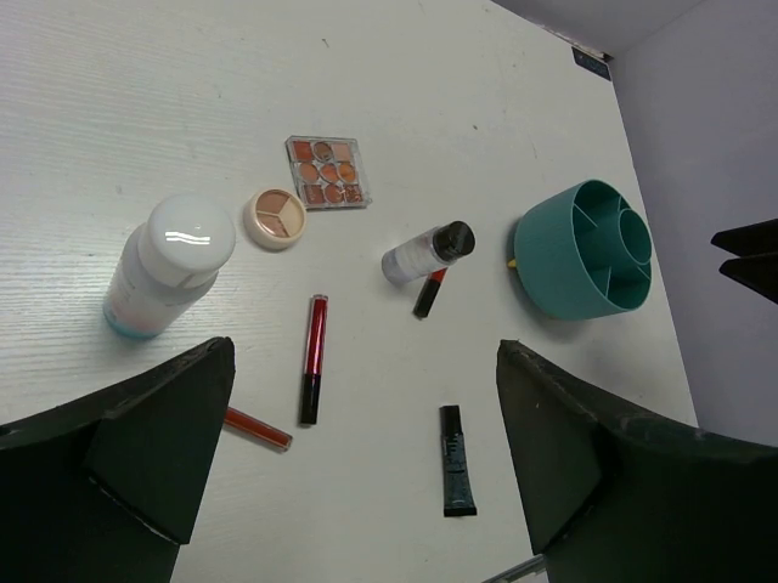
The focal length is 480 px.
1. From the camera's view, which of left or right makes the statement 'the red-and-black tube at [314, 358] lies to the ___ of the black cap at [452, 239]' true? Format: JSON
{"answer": "left"}
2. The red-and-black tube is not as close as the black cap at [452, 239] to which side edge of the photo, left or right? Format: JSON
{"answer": "right"}
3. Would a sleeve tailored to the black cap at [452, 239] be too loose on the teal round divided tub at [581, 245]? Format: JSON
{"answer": "no"}
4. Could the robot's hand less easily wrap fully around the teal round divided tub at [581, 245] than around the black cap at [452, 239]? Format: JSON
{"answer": "yes"}
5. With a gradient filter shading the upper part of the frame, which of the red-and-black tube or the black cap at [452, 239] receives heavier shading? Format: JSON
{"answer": "the black cap"}
